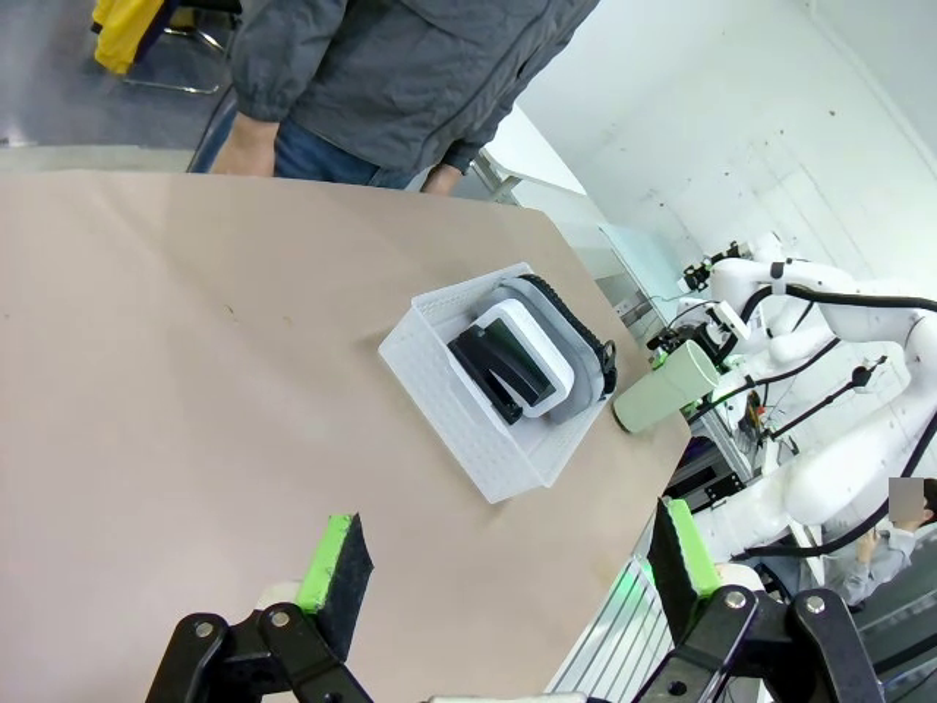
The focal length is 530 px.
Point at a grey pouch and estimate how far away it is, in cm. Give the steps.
Pixel: (590, 358)
Opposite edges: (508, 279), (596, 402)
Span in the image = sqrt((596 - 508)^2 + (402 - 279)^2) = 151 px
Physical span: about 18.3 cm
Depth = focal length * physical span / span in the image = 530 * 18.3 / 151 = 64.2 cm
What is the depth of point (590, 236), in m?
1.710
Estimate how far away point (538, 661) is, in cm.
43.2
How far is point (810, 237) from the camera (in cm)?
286.8
